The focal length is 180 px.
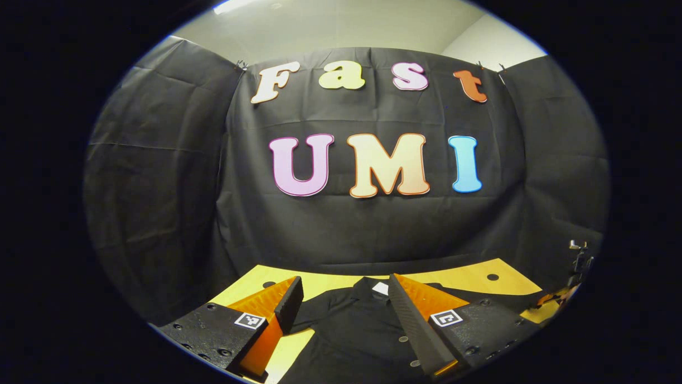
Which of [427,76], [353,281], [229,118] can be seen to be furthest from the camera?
[229,118]

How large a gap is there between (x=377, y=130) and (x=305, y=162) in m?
0.329

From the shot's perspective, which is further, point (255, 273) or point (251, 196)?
point (251, 196)

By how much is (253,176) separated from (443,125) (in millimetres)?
895

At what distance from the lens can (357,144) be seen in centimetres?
67.3

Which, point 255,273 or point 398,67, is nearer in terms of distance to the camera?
point 255,273

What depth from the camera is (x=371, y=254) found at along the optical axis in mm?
720

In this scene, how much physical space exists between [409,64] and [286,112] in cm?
66.9

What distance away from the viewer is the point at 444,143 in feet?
2.058

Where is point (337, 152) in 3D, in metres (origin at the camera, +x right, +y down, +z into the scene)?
(-0.016, -0.178, 0.690)

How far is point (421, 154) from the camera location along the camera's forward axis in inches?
25.32

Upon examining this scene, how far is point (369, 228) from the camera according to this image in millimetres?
707

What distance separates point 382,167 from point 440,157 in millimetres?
255

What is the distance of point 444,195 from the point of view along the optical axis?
2.124 feet

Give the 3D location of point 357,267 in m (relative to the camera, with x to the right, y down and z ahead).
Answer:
(0.074, 0.389, 0.733)

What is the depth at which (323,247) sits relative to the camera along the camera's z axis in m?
0.745

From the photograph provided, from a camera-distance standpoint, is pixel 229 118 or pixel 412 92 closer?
pixel 412 92

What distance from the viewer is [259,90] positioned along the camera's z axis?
0.730 meters

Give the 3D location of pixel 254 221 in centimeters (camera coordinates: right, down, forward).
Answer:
(-42.8, 16.6, 78.5)

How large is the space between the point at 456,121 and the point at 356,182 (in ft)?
1.829

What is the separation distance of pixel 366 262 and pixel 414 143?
607 millimetres

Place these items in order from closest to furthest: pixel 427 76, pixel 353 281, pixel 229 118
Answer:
pixel 353 281 → pixel 427 76 → pixel 229 118

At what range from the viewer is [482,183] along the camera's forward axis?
1.994 feet
